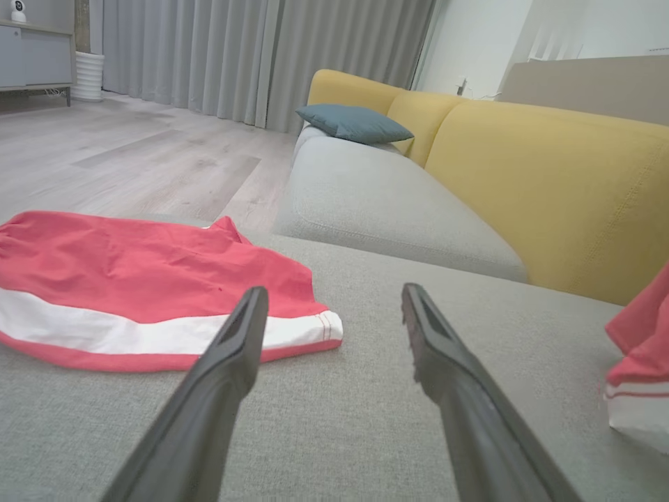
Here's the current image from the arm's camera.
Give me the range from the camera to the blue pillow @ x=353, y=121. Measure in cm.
172.4 centimetres

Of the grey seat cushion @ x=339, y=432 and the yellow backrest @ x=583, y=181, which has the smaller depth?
the grey seat cushion

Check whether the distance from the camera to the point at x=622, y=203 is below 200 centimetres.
yes

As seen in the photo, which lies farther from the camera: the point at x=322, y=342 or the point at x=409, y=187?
the point at x=409, y=187

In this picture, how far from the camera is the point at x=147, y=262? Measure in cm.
30.2 centimetres

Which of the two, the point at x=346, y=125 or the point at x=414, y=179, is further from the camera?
the point at x=346, y=125

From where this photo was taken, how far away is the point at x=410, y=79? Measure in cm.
355.5 centimetres

